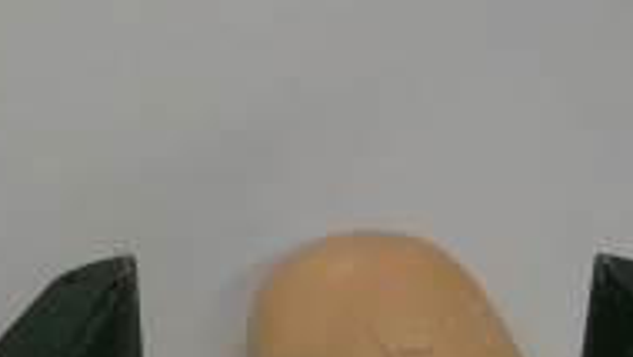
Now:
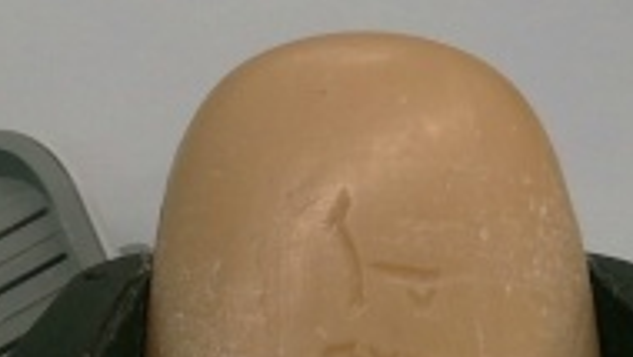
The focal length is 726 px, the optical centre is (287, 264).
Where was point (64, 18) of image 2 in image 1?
out of view
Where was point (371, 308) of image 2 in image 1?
moved
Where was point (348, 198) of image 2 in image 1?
moved
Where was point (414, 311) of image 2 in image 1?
moved
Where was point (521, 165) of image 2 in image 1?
moved
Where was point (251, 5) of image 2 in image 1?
out of view
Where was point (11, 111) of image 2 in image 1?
out of view
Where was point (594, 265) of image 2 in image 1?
on the gripper
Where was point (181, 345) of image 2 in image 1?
moved
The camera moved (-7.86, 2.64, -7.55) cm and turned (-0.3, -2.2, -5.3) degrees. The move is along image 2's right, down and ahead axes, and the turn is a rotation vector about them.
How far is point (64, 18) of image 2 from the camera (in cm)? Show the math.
In image 1: out of view, so can't triangulate
Estimated depth ≈ 30.4 cm
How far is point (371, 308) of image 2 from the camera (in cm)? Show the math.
In image 1: it moved, so can't triangulate
Estimated depth ≈ 7.5 cm
